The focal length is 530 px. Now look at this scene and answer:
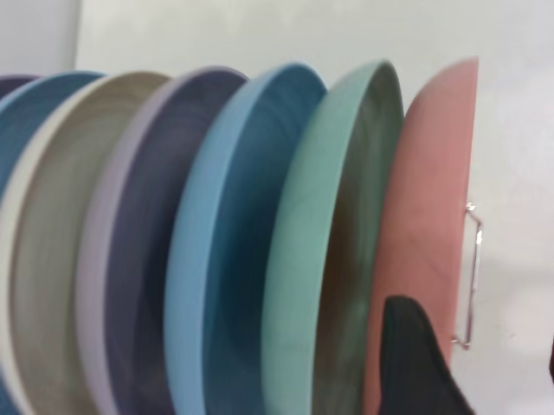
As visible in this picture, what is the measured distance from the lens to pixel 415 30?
312 millimetres

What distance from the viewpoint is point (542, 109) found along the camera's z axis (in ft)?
0.865

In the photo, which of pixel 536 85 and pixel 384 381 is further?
pixel 536 85

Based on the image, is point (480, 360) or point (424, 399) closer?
point (424, 399)

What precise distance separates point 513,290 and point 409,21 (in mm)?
165

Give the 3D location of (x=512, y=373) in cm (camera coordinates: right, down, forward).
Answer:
(11.2, 7.9, 26.3)

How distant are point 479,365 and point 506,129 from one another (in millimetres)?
121

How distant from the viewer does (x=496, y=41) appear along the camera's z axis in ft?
0.944

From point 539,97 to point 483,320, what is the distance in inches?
4.53

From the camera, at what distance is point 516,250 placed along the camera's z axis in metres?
0.265

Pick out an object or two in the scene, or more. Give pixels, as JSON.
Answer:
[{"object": "rack", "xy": [474, 277]}, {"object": "pink plate", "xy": [428, 242]}]

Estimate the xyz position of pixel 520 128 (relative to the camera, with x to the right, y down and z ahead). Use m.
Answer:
(0.119, -0.043, 0.268)

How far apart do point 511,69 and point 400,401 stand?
24.4 centimetres

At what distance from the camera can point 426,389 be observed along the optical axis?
88mm

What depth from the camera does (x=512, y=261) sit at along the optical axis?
265mm

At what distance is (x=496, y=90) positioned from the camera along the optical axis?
0.280 metres

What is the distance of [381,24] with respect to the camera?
324 millimetres

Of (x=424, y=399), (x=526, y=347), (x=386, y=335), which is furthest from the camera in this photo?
(x=526, y=347)
